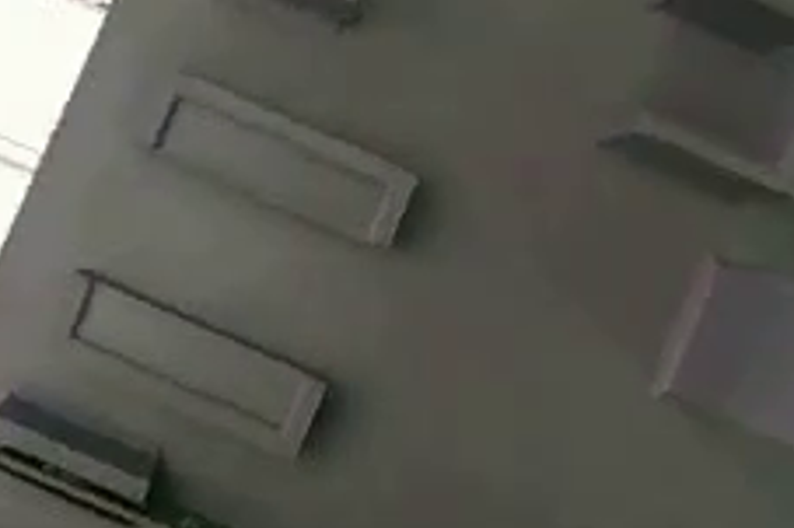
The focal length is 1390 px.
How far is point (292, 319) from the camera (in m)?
0.299
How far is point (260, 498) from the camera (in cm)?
29.8
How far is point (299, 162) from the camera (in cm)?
29.2
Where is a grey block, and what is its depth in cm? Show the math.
Position in the image: (215, 134)
Edge pixels: (166, 111), (399, 215)
Apparent size = sqrt((399 - 166)^2 + (215 - 111)^2) = 255 px
Physical size ≈ 5.3 cm
Distance from the camera = focal length * physical size / apparent size = 1390 * 5.3 / 255 = 28.9 cm
